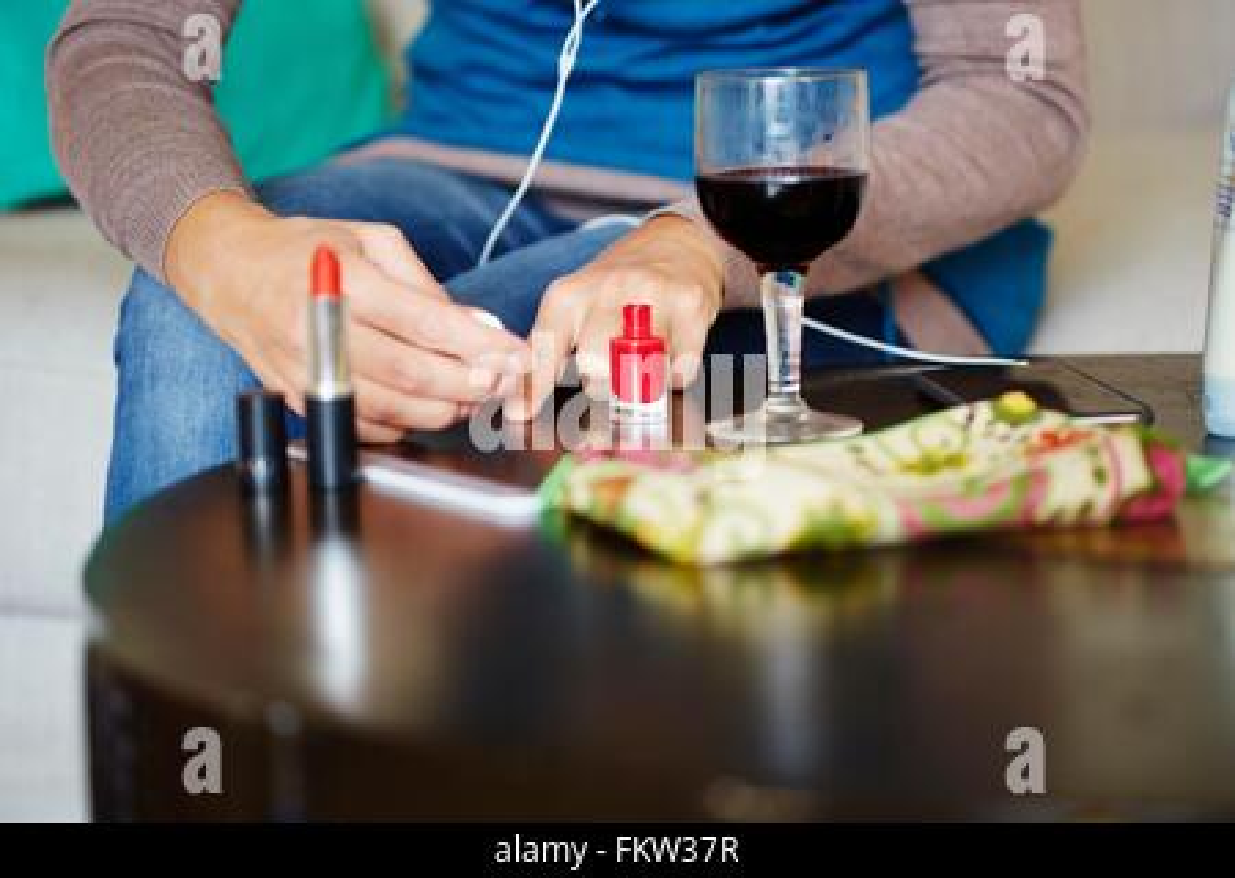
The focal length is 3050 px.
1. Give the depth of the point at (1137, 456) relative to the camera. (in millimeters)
Roughly 1101 millimeters
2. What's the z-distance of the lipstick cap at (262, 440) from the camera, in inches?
Roughly 45.5 inches
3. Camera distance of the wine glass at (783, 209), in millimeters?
Roughly 1231 millimeters
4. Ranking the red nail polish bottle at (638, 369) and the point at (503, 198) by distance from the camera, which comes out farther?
The point at (503, 198)
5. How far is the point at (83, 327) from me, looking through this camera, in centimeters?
Roughly 172.2 centimeters
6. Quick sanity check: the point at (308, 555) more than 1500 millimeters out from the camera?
No
